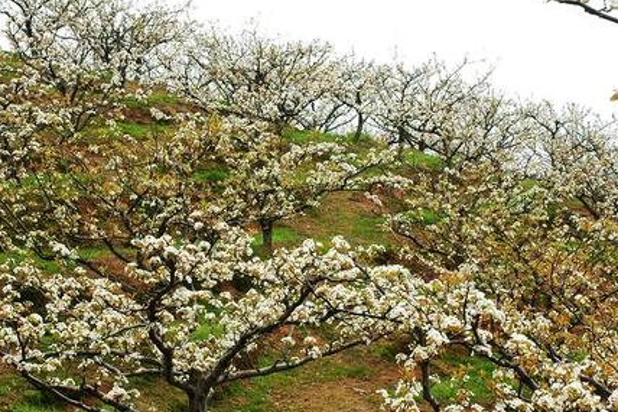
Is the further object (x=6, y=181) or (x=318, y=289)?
(x=6, y=181)

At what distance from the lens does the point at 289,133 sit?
4867cm

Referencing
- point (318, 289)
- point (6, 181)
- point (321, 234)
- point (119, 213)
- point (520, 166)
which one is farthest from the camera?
point (520, 166)

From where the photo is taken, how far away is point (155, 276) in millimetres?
12884

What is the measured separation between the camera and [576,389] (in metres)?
8.68

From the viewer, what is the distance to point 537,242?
2228 centimetres

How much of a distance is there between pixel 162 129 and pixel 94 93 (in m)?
12.7

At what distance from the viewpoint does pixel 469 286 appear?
1014 cm

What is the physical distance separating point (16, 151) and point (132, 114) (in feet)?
74.1

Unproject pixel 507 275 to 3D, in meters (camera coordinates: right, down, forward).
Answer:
(5.60, 1.96, 21.54)

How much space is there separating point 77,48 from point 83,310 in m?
35.4

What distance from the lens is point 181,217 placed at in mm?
16296

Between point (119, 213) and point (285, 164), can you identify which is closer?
point (119, 213)

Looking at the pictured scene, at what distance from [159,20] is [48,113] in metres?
29.3

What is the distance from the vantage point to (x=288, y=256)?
12512 millimetres

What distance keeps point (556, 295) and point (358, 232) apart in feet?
73.5

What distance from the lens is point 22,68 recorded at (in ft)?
101

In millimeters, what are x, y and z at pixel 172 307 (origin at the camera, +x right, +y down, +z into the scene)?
(-2535, 1878, 14097)

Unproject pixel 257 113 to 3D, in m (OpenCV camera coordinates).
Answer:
(-2.74, -4.93, 40.81)

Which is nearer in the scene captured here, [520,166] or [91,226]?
[91,226]

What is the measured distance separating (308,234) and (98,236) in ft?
61.1

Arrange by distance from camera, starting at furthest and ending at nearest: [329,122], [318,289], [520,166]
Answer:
[329,122] > [520,166] > [318,289]

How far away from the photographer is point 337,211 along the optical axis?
39.8 m
